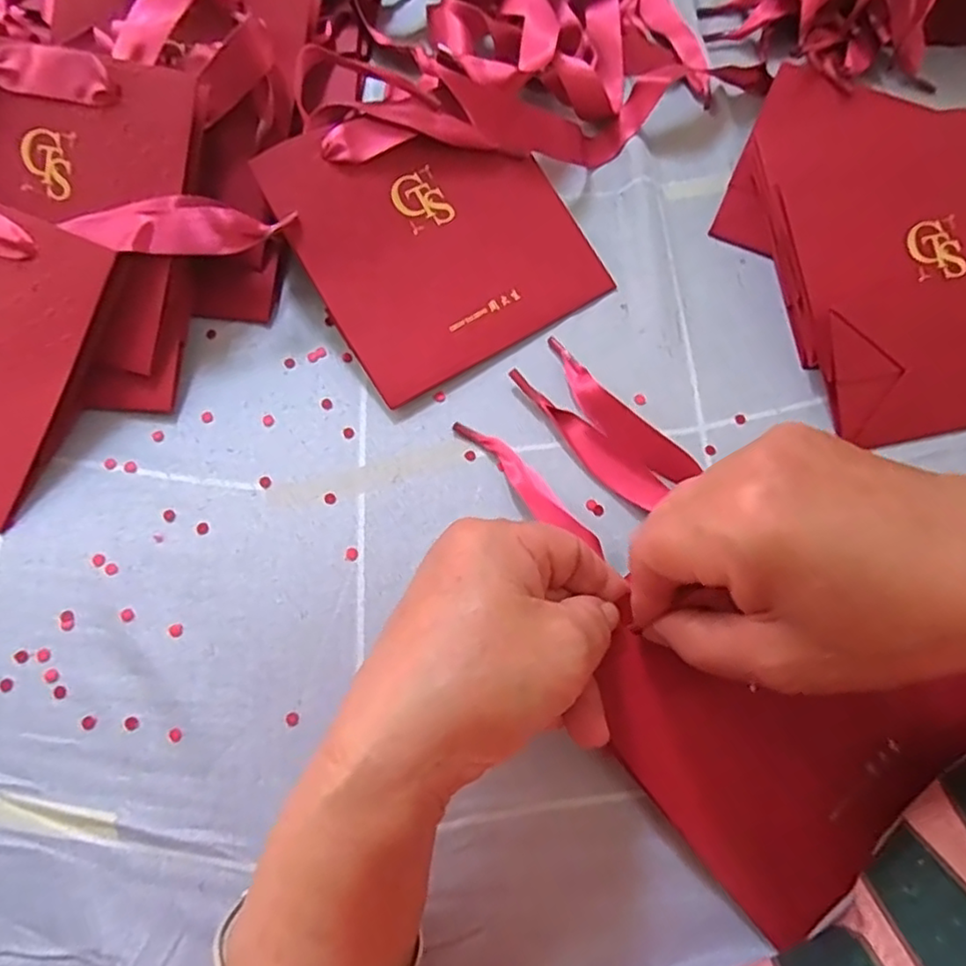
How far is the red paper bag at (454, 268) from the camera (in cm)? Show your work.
Endpoints: (317, 128), (460, 375)
Physical size ≈ 14.6 cm
Size in pixels = √((460 − 317)² + (375 − 128)²) = 285 px
Focal length ≈ 650 px
Depth = focal length × physical size / size in pixels = 650 × 14.6 / 285 = 33.3 cm
